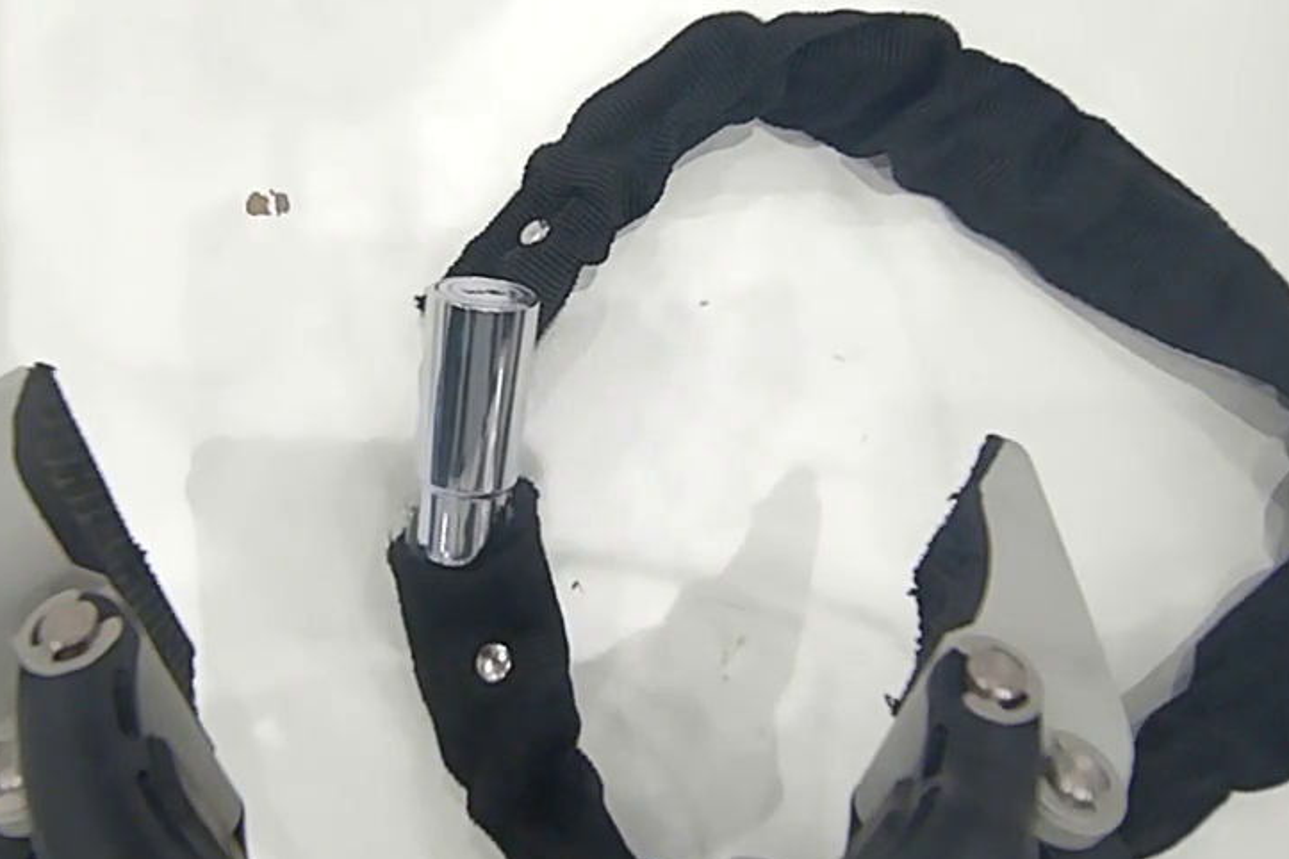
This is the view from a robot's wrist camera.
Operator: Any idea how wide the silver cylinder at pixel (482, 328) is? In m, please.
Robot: Approx. 0.017 m.
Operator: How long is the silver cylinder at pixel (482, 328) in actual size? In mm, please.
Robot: Approx. 49 mm.
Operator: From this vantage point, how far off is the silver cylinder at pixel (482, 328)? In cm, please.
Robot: Approx. 14.0 cm.
